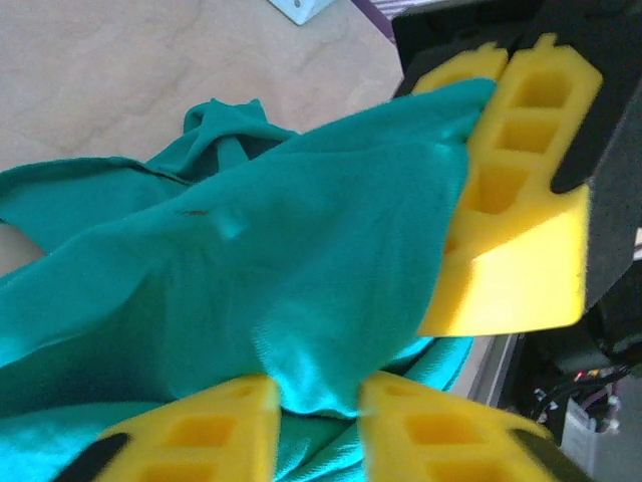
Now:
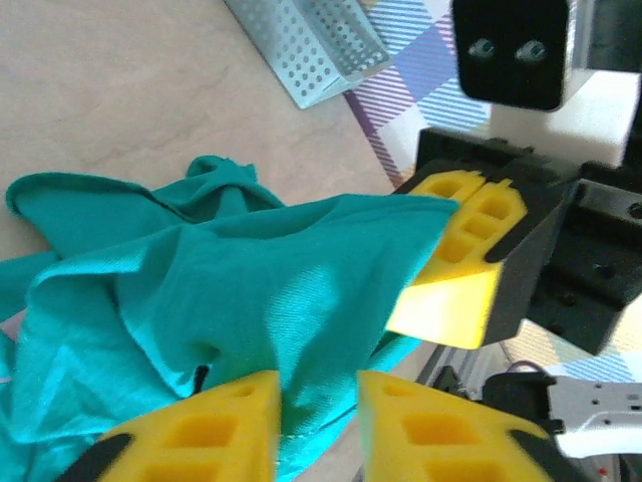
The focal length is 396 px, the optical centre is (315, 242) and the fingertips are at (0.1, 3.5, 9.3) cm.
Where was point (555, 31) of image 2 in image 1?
out of view
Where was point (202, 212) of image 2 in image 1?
[204, 173]
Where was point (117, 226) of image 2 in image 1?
[108, 208]
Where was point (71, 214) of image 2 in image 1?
[53, 208]
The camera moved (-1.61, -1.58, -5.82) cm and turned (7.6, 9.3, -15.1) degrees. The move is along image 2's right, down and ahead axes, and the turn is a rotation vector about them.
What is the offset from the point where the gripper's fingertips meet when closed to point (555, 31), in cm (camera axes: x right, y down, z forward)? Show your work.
In image 1: out of view, so can't triangulate
Depth ≈ 10.9 cm
Right of the camera = (x − centre x) × depth ÷ focal length = (555 − 315) × 10.9 ÷ 396 = 6.6 cm
Down from the camera = (y − centre y) × depth ÷ focal length = (31 − 242) × 10.9 ÷ 396 = -5.8 cm
Offset = (right, down, depth) − fingertips = (6.6, -5.8, 10.9) − (0.1, 3.5, 9.3) = (6.5, -9.3, 1.6) cm
Between the fingers? no
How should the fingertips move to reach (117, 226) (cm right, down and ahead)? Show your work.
In image 1: (108, 208)
Lens distortion: small
Without the rotation = (108, 208) rotated by (-7.6, -9.3, 15.1) degrees = (33, 193)
Shift in x = 33 − 117 = -84 px
Pixels from centre = 33 − 315 = -282 px
Depth = (focal length × move right − pixels from centre × move ahead) ÷ shift = (396 × (-1.61) − (-282) × (-5.82)) ÷ (-84) = (-637.56 − 1641.24) ÷ (-84) = -2278.8 ÷ (-84) = 27.1 cm
Right of the camera ≈ -13.7 cm
Down from the camera ≈ -1.1 cm
Offset = (right, down, depth) − fingertips = (-13.7, -1.1, 27.1) − (0.1, 3.5, 9.3) = (-13.8, -4.6, 17.8) cm
Between the fingers? no
